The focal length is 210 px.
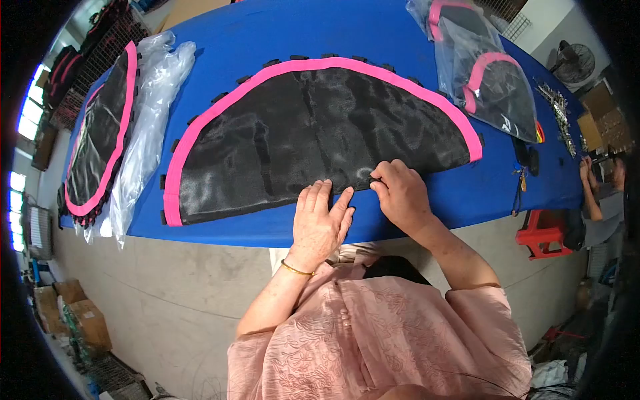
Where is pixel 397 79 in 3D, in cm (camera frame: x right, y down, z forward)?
(17.4, -29.8, 43.1)

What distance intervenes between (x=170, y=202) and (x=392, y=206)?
0.44 metres

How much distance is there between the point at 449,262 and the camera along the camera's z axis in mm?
306

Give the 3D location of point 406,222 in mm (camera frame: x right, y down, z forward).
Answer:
(129, 39, 317)

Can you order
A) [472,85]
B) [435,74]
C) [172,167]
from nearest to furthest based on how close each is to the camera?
[172,167], [472,85], [435,74]

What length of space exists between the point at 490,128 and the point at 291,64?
0.57m

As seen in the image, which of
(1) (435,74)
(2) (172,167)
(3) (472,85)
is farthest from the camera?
(1) (435,74)

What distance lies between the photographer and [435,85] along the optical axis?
1.495 feet

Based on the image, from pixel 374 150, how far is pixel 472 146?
0.757 feet

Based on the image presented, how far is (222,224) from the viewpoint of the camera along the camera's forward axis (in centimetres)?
37.7

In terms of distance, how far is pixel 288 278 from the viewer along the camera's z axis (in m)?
0.35

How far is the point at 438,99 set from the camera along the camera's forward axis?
401mm

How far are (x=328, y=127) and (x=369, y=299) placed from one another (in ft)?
1.12

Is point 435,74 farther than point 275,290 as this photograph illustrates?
Yes

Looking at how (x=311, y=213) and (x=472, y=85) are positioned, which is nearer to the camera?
(x=311, y=213)

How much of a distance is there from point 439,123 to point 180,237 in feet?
2.12

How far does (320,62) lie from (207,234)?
0.49m

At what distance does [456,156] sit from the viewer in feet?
1.32

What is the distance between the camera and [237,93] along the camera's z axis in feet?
1.40

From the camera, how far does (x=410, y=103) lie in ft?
1.35

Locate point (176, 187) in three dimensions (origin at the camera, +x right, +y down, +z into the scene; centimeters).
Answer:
(-31.5, -2.4, 34.2)

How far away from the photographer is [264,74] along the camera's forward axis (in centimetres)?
43.9
